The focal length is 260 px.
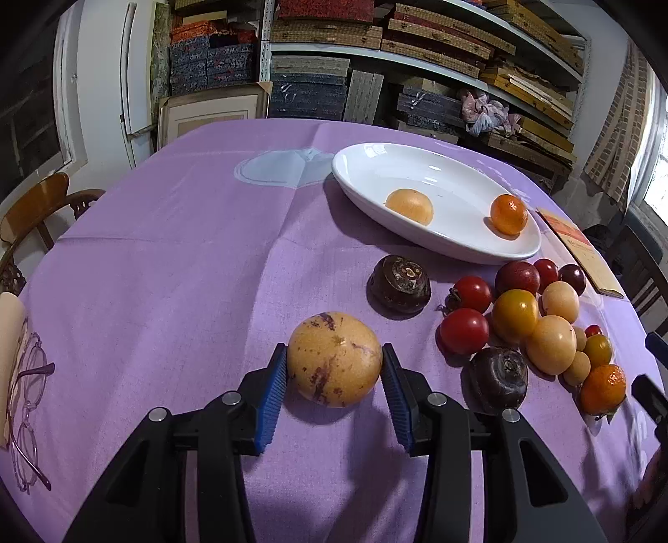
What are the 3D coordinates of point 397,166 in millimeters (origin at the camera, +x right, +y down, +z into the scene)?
(86, -165, 324)

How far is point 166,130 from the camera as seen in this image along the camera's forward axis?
0.969m

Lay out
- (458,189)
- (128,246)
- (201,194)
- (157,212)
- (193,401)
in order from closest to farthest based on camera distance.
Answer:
(193,401)
(128,246)
(157,212)
(201,194)
(458,189)

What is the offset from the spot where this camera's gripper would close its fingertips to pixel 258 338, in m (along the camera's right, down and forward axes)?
(-0.044, -0.004, 0.009)

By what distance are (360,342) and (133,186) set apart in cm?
38.8

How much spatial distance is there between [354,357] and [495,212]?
250mm

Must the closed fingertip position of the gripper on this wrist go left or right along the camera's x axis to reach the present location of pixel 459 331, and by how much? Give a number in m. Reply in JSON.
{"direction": "right", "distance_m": 0.072}

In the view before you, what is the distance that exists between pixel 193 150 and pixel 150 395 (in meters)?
0.425

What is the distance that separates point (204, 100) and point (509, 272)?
4.712ft

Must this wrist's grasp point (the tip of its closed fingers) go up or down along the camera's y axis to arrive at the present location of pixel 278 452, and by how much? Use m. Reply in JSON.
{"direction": "down", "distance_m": 0.044}

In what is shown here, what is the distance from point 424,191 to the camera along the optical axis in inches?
11.43

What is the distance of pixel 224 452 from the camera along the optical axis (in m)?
0.052

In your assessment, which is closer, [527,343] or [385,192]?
[527,343]

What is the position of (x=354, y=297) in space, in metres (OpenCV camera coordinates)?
(0.013, 0.008, 0.173)

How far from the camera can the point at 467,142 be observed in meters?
1.120

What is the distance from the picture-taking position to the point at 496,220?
0.795ft

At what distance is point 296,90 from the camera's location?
100.9cm

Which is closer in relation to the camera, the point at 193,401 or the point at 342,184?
the point at 193,401

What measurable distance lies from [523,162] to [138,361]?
172.4 cm

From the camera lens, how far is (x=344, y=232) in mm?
221

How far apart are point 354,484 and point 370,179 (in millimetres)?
295

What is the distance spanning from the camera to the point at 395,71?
0.985 meters

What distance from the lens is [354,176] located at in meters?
0.273

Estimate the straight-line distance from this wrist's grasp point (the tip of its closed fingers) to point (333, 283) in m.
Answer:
0.060

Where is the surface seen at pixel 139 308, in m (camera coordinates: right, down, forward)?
(-0.139, 0.017, 0.143)

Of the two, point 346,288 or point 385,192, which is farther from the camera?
point 385,192

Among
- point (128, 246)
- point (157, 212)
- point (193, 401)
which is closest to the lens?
point (193, 401)
